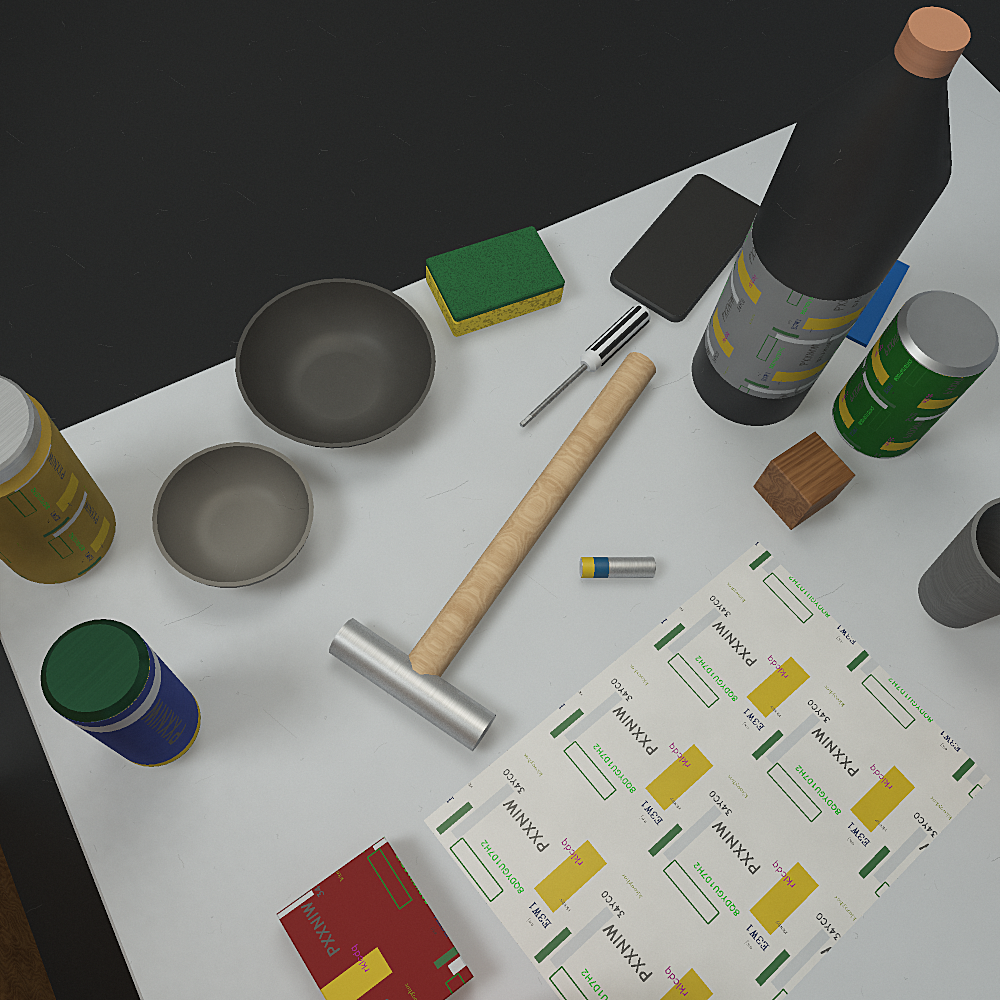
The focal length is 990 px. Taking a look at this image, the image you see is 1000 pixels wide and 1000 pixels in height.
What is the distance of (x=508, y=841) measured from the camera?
60.2 cm

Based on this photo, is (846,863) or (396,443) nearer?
(846,863)

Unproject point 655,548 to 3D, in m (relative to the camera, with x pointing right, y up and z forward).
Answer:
(0.108, -0.034, 0.690)

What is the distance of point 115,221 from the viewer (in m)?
1.564

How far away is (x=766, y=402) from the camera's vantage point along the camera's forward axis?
706mm

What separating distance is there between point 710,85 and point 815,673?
4.648 feet

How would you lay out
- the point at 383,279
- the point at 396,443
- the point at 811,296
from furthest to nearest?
the point at 383,279
the point at 396,443
the point at 811,296

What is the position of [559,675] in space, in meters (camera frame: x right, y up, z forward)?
(0.039, -0.115, 0.648)

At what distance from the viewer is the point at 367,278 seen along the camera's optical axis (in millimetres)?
1550

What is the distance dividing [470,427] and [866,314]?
330 millimetres

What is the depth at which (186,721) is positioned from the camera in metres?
0.583

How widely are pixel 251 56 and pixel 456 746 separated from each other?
1.501m

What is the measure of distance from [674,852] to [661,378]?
1.112ft

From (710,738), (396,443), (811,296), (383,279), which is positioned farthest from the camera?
(383,279)

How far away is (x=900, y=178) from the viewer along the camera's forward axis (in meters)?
0.516

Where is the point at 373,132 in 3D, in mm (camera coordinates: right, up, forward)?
(-214, 621, 1677)

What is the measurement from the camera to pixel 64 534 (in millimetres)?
600

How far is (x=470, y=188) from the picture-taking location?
1.640 metres

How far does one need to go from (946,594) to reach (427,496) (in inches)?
13.84

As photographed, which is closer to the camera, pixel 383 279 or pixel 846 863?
pixel 846 863

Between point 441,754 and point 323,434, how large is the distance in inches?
9.32

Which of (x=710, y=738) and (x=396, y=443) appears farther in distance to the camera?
(x=396, y=443)

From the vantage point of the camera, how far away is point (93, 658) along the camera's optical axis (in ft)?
1.635
